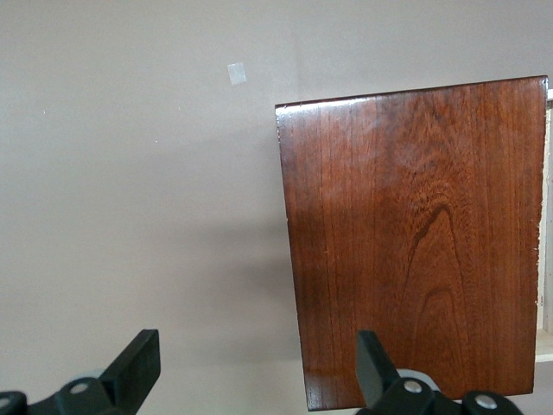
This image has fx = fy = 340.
fingertips to the box at (x=415, y=233) along approach axis: 180 millimeters
sideways alignment to the box at (x=415, y=233): right: 149 millimeters
wrist frame vert delta from the gripper's centerline to the box at (x=415, y=233): up: 23 millimeters
